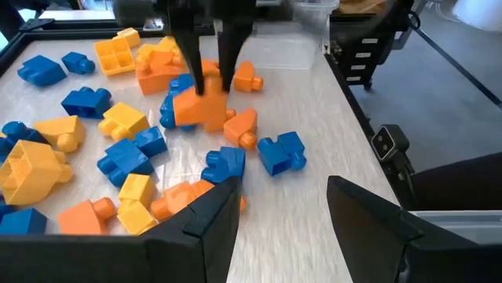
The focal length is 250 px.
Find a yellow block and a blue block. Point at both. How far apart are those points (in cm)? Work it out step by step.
Yellow block: pixel (61, 130), depth: about 40.7 cm
Blue block: pixel (41, 71), depth: about 50.4 cm
Difference in the image plane: about 16.8 cm
Depth difference = 50.4 - 40.7 = 9.7 cm
Total distance = sqrt(difference in the image plane^2 + depth difference^2) = sqrt(16.8^2 + 9.7^2) = 19.4 cm
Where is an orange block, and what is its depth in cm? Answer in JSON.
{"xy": [81, 220], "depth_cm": 31.2}
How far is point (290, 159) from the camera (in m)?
0.386
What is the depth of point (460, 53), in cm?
224.3
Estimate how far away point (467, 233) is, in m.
0.211
